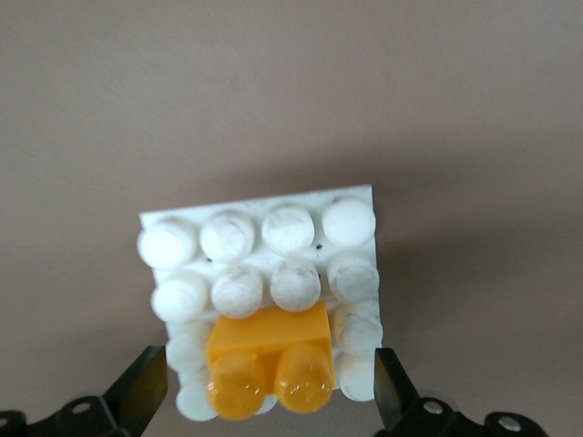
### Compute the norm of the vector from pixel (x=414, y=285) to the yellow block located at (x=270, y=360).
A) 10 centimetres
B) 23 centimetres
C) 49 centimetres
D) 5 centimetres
A

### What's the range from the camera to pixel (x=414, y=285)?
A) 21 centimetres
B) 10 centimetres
A

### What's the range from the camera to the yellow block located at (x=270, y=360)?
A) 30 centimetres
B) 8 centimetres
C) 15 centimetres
C

